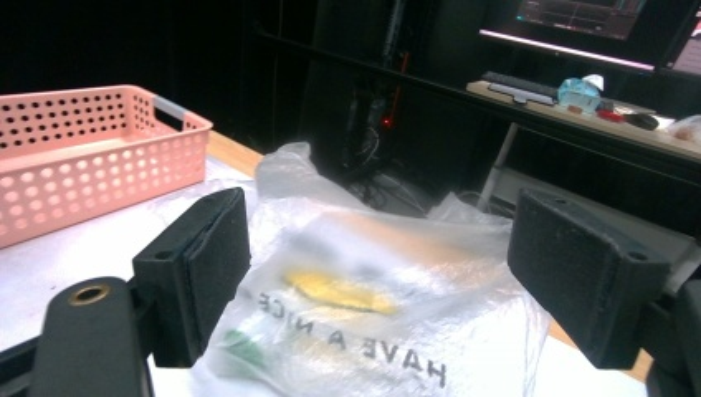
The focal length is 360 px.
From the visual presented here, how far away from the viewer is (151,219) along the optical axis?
42.1cm

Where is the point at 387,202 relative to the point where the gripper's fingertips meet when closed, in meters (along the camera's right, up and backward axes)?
(0.191, -0.017, -1.791)

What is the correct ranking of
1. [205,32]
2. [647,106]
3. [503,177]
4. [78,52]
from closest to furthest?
[78,52]
[647,106]
[205,32]
[503,177]

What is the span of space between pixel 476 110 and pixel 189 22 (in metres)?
1.087

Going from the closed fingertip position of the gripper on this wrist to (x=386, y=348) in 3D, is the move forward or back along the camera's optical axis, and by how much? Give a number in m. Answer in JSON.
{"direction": "forward", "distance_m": 0.124}

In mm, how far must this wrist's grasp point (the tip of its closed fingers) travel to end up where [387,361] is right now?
155

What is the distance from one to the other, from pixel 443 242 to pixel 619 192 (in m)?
1.448

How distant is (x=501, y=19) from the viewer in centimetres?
138.1

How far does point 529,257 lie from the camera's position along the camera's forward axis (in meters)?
0.092

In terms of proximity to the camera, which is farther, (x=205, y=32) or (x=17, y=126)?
(x=205, y=32)

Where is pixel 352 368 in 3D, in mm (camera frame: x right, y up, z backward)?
(2, -110, -232)

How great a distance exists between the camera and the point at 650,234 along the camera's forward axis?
4.430ft

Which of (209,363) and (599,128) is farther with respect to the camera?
(599,128)

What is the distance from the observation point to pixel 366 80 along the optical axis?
1883 mm

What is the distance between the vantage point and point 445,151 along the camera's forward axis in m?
1.832

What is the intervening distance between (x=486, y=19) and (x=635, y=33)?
49.4 centimetres

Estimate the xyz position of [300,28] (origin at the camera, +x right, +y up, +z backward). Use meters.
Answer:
(-0.188, 0.638, -1.351)

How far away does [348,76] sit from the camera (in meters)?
1.542

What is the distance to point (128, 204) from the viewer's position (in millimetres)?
427

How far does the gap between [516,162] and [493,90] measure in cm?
54.8

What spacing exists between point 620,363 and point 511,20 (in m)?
1.579

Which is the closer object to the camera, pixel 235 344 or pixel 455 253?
pixel 235 344

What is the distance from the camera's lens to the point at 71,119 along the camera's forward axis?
51.4 centimetres

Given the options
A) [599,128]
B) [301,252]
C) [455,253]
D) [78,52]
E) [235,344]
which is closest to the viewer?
[235,344]

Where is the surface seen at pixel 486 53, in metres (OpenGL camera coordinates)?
(0.647, 0.682, -1.690)

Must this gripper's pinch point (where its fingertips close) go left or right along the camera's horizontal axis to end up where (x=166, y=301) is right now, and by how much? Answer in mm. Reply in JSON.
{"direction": "left", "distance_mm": 43}

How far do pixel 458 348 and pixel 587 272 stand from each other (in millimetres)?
185
